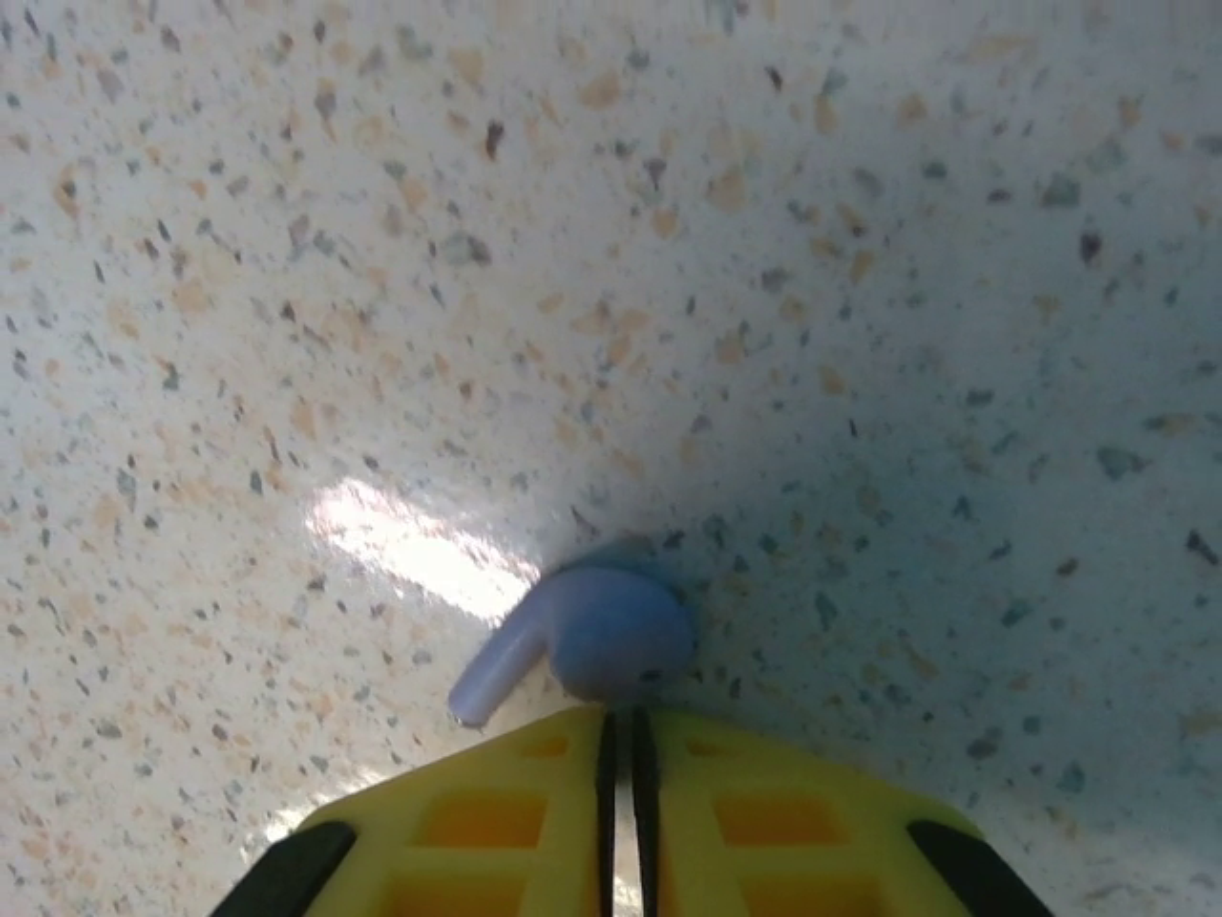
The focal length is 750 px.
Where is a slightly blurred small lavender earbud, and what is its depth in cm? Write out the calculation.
Pixel: (602, 629)
Endpoints: (556, 569), (577, 698)
Size in pixels = √((577 - 556)² + (698 - 569)²) = 131 px
Actual size ≈ 1.6 cm
Depth = focal length · actual size / size in pixels = 750 · 1.6 / 131 = 9.2 cm
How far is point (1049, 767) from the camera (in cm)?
8.2
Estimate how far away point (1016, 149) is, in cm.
6.9
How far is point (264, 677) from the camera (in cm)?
10.4
